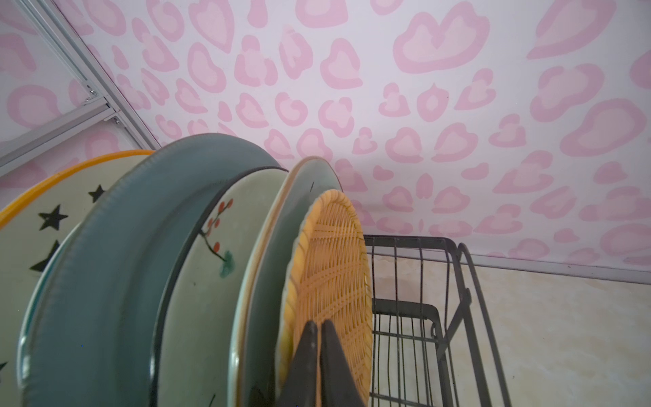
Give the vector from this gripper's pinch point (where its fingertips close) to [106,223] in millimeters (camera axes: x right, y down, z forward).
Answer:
(-88, -43, 1)

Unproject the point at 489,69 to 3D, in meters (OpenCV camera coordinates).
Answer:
(0.214, -0.154, 0.280)

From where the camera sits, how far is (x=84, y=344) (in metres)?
0.09

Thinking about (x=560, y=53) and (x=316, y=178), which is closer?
(x=316, y=178)

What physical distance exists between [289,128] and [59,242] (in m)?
0.34

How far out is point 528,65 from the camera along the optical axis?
0.27 metres

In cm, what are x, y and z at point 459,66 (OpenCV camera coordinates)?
(18.1, -16.1, 28.7)

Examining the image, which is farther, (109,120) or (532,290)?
(109,120)

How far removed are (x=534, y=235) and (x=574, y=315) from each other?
12.4 cm

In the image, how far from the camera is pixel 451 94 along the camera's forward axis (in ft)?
1.01

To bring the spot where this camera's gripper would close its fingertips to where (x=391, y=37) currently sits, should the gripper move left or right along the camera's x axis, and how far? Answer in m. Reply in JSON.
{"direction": "right", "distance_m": 0.096}

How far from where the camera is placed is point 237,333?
80 mm

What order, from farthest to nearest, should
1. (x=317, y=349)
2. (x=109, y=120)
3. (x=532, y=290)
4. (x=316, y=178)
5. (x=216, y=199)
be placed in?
(x=109, y=120), (x=532, y=290), (x=316, y=178), (x=216, y=199), (x=317, y=349)

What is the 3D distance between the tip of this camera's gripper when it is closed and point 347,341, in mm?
92

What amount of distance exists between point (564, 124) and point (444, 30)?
0.636 feet

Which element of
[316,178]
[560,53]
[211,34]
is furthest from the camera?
[211,34]

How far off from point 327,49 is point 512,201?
37.7cm

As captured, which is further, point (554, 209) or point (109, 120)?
point (109, 120)

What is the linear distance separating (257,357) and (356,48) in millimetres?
344

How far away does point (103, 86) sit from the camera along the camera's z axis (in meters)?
0.45

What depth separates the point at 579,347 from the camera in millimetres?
333

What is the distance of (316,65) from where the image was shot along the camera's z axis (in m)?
0.34

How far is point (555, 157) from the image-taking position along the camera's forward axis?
1.046 feet

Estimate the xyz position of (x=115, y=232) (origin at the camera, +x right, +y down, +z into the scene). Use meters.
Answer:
(-0.087, 0.012, 0.099)

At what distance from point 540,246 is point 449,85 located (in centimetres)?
34.7

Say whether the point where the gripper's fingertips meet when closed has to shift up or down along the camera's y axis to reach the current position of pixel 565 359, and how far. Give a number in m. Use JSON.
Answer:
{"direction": "down", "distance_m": 0.159}

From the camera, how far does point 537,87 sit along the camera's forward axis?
27.7 centimetres
